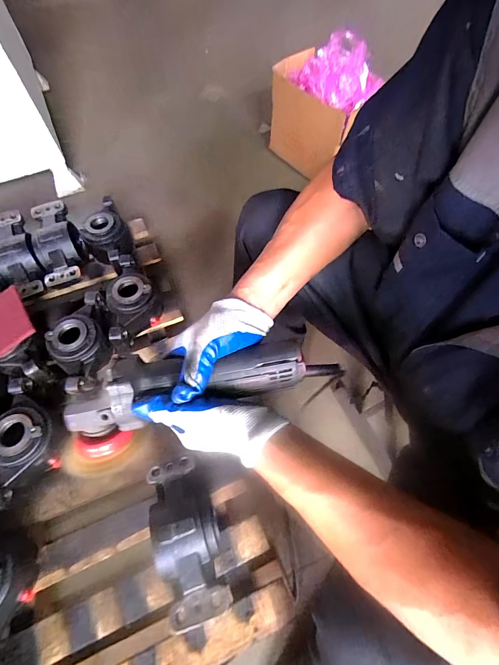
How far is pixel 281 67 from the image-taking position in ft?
3.538

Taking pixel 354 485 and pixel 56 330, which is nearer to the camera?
pixel 354 485

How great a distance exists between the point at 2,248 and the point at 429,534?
94.7cm

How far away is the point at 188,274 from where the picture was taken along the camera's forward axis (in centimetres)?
106.7

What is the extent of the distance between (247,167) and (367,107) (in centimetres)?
145.6

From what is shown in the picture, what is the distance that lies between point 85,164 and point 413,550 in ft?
5.337

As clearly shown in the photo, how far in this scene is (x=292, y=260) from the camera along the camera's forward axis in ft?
1.253

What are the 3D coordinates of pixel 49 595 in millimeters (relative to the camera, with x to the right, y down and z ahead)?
(-379, 499, 613)

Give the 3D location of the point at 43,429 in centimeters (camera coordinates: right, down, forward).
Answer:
(-36.9, 17.5, 57.9)

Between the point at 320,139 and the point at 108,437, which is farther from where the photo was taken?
the point at 320,139

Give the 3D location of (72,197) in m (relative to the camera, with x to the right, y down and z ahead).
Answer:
(-0.641, -0.488, 1.171)

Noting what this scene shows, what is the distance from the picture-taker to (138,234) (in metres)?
0.937

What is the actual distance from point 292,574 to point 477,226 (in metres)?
0.682

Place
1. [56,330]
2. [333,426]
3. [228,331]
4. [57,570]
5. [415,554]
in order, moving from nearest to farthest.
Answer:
1. [415,554]
2. [228,331]
3. [57,570]
4. [56,330]
5. [333,426]

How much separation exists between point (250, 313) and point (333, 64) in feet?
3.510

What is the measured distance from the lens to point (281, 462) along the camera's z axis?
0.289m

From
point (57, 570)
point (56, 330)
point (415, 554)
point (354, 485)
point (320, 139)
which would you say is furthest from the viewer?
point (320, 139)

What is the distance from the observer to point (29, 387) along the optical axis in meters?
0.651

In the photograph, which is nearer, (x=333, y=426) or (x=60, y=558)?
(x=60, y=558)

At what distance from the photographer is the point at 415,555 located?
22.7 centimetres

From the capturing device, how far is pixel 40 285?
780 mm

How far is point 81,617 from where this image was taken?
20.68 inches

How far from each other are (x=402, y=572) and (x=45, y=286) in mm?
861
